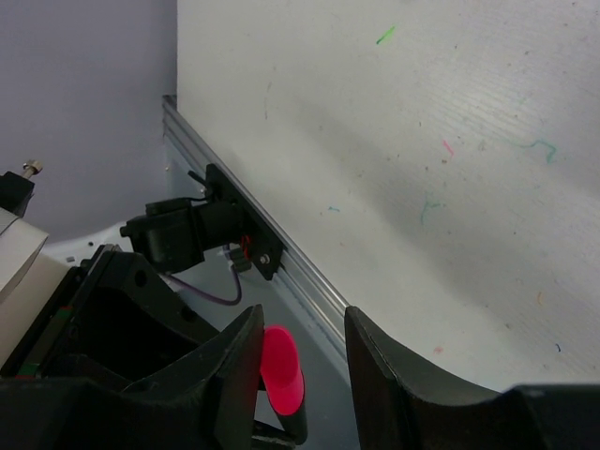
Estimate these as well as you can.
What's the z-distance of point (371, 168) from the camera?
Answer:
~31.6 centimeters
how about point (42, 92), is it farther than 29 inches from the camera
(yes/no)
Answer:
No
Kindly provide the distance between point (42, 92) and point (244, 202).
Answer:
~35.4 centimeters
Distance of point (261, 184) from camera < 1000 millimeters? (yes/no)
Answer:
Yes
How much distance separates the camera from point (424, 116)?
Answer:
~26.4 centimeters
